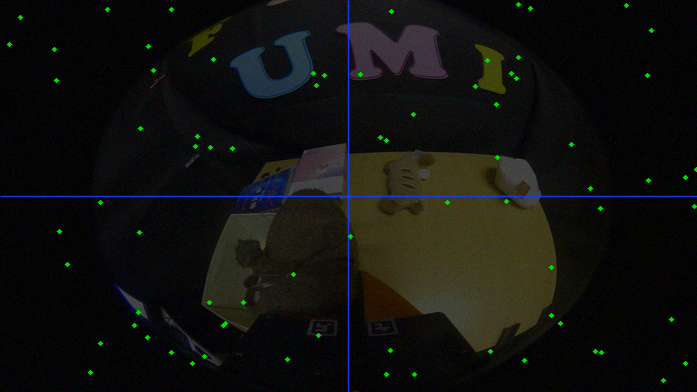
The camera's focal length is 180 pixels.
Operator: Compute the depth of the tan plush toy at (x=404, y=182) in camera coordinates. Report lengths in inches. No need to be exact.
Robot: 18 in
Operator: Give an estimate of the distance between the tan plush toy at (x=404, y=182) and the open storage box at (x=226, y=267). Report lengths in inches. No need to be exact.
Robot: 20 in
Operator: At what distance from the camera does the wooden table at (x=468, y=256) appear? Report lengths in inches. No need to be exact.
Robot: 14 in
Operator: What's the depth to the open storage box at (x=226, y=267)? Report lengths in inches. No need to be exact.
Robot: 12 in
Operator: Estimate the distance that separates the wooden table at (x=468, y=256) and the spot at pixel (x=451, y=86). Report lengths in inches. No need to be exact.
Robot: 25 in
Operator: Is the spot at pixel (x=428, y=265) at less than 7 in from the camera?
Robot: no
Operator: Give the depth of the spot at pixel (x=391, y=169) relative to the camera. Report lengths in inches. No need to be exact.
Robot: 21 in
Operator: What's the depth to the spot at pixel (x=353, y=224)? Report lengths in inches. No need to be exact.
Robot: 19 in
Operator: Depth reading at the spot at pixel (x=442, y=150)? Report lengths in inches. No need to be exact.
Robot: 27 in
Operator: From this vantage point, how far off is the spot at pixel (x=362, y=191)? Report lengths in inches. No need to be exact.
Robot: 22 in
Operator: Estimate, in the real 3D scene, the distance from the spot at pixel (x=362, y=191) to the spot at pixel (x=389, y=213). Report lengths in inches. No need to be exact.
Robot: 5 in
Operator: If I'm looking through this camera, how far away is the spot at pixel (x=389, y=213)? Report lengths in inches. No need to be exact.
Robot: 19 in
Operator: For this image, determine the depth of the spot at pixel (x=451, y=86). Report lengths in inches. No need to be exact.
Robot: 17 in
